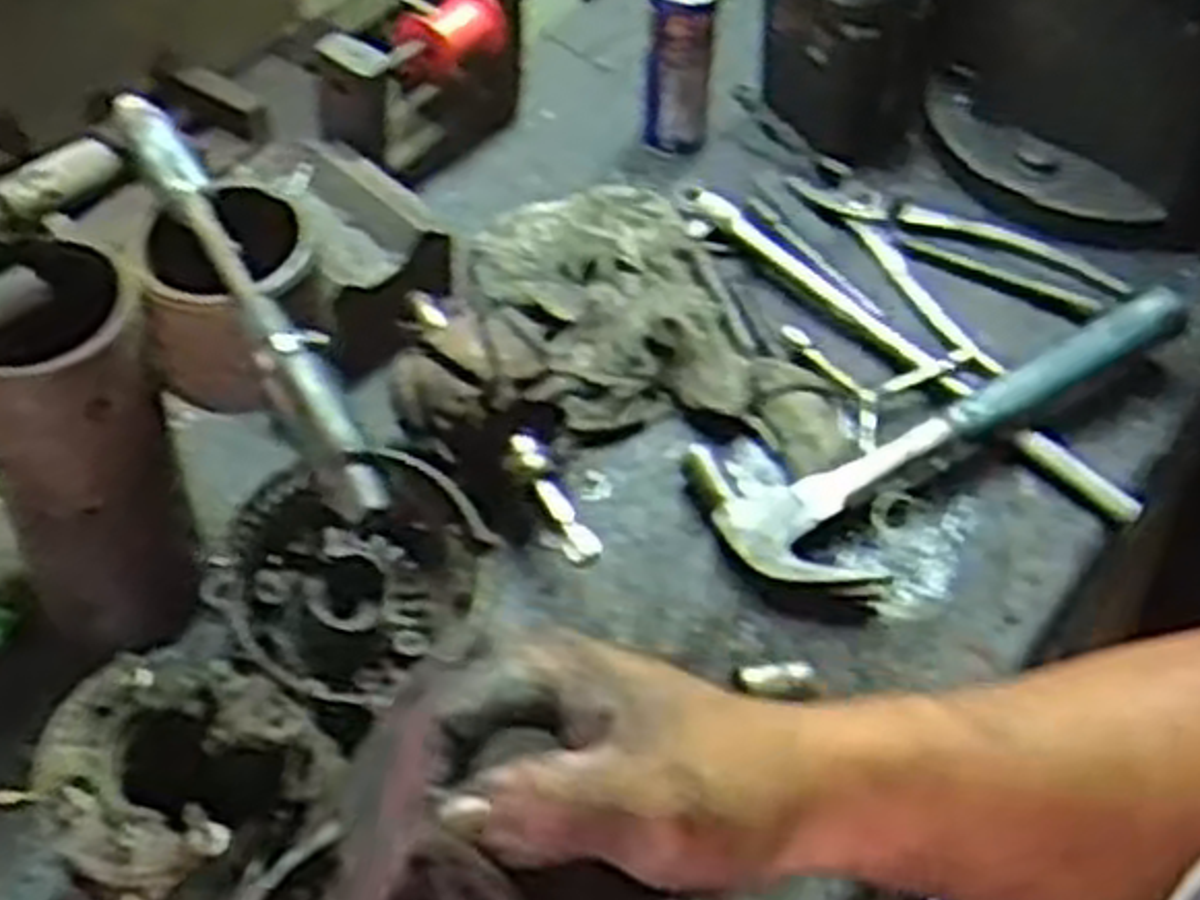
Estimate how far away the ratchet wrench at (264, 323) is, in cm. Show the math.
Edges: (133, 94), (370, 516)
Actual size parallel to the image plane ~ 22.4 cm
Size in the image = sqrt((370 - 133)**2 + (516 - 94)**2) = 484 px
Focal length ~ 1490 px
Depth = focal length * actual size / size in the image = 1490 * 22.4 / 484 = 69.0 cm
